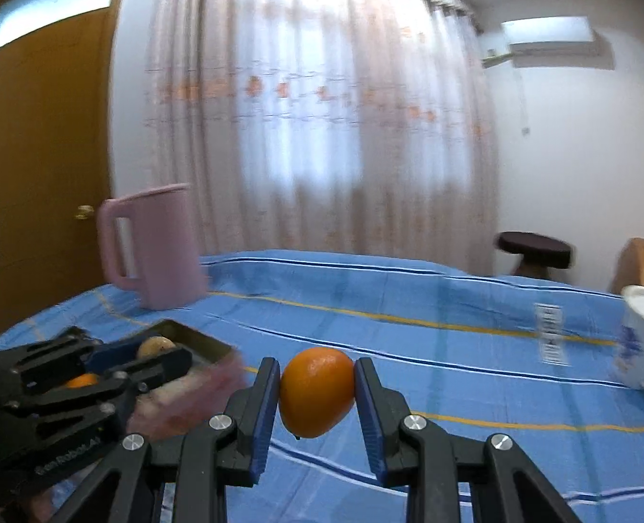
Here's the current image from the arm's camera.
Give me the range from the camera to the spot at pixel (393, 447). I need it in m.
Somewhere near 0.067 m.
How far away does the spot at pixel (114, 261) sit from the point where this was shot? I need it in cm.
41.6 cm or so.
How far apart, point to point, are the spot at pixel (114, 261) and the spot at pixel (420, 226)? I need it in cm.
162.2 cm
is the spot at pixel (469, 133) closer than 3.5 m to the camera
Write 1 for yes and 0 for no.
1
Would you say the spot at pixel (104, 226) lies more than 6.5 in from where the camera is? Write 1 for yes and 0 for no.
1
